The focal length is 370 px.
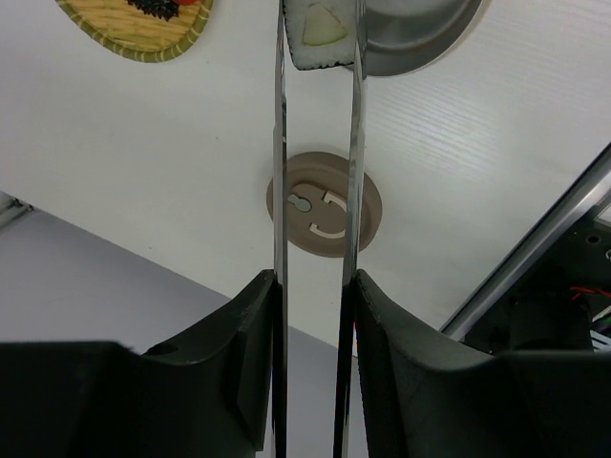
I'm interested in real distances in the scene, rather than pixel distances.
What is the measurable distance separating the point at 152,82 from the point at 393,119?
235 mm

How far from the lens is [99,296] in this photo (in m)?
0.597

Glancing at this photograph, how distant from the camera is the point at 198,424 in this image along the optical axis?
0.060m

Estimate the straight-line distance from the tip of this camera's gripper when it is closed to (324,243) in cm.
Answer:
24.5

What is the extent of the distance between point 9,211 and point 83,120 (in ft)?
1.207

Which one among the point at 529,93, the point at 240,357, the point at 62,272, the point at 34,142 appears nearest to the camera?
the point at 240,357

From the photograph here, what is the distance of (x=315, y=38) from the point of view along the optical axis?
0.132 m

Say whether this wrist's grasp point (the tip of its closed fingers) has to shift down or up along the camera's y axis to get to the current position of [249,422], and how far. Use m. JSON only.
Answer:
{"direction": "down", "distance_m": 0.028}

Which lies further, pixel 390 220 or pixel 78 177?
pixel 78 177

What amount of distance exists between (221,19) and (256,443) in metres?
0.304

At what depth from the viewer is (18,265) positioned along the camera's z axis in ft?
1.985

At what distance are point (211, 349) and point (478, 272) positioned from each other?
35.0cm

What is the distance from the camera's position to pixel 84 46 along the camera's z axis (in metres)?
0.361

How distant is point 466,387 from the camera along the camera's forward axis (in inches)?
1.71

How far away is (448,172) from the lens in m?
0.312

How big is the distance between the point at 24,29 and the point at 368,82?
0.356 meters

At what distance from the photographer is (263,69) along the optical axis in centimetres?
31.2

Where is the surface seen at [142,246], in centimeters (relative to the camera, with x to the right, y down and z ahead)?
(-25.3, 2.6, 56.0)

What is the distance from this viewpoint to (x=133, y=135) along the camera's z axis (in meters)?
0.416

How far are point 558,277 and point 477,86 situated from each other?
188mm

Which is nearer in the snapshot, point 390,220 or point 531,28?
point 531,28

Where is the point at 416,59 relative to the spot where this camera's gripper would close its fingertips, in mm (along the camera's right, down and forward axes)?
(70, -134, 100)

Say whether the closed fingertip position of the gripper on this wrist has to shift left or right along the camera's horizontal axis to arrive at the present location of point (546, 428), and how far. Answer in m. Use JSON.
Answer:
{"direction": "right", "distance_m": 0.018}

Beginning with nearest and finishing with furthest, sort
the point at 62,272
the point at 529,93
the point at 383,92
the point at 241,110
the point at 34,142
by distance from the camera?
the point at 529,93, the point at 383,92, the point at 241,110, the point at 34,142, the point at 62,272

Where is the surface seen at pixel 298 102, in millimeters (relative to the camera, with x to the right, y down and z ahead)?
(-10, -109, 320)

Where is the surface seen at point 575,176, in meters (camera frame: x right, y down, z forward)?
(0.199, -0.040, 0.278)

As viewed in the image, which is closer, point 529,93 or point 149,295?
point 529,93
